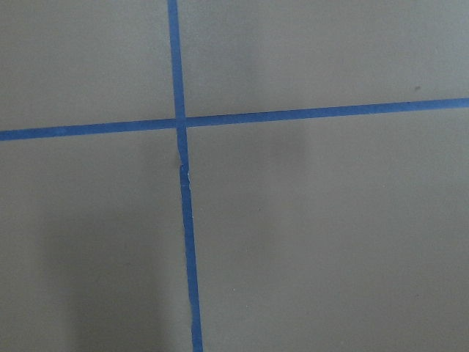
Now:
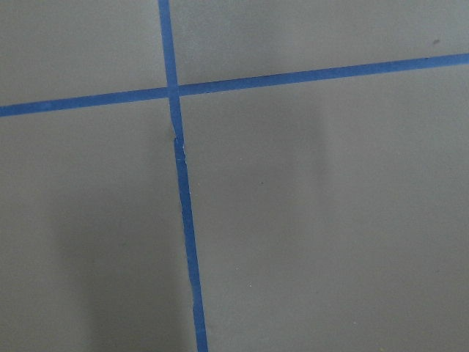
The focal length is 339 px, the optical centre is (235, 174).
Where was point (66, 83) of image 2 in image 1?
[81, 111]
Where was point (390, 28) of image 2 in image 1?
[377, 75]
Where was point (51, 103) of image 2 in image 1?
[66, 129]
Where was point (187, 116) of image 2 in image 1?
[193, 145]
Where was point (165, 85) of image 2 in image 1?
[174, 117]
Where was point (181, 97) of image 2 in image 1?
[188, 128]
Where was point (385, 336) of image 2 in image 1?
out of view
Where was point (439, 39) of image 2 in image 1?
[420, 86]
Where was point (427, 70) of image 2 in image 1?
[409, 113]
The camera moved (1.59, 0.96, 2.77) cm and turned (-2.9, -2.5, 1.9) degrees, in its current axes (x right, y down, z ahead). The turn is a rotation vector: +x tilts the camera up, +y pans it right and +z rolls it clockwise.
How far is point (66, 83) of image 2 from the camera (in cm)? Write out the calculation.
Match in image 1: (81, 111)
Lens distortion: small
Corrected for the turn = (81, 111) rotated by (2.9, 2.5, -1.9) degrees = (95, 99)
Disparity in x = 95 - 66 = 29 px
Pixels from centre = 95 - 235 = -140 px
Depth = (focal length * move right - pixels from centre * move ahead) / disparity = (339 * 1.59 - (-140) * 2.77) / 29 = (539.01 - (-387.8)) / 29 = 926.81 / 29 = 32.0 cm
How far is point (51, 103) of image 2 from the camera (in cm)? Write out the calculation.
Match in image 1: (66, 129)
Lens distortion: small
Corrected for the turn = (66, 129) rotated by (2.9, 2.5, -1.9) degrees = (81, 118)
Disparity in x = 81 - 51 = 30 px
Pixels from centre = 81 - 235 = -154 px
Depth = (focal length * move right - pixels from centre * move ahead) / disparity = (339 * 1.59 - (-154) * 2.77) / 30 = (539.01 - (-426.58)) / 30 = 965.59 / 30 = 32.2 cm
